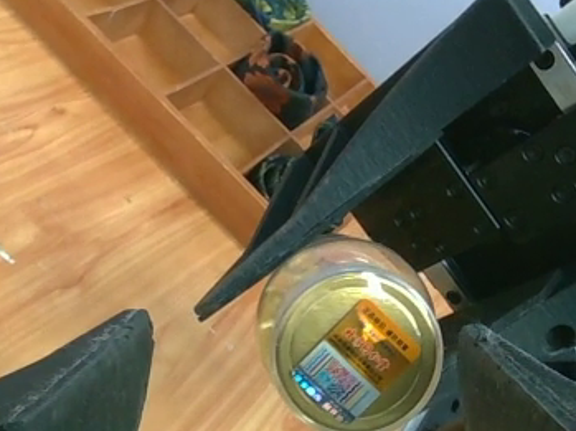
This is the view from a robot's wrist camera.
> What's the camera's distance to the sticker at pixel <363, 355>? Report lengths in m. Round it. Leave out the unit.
0.15
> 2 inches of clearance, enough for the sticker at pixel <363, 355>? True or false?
True.
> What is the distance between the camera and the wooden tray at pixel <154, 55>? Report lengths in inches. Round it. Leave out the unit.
22
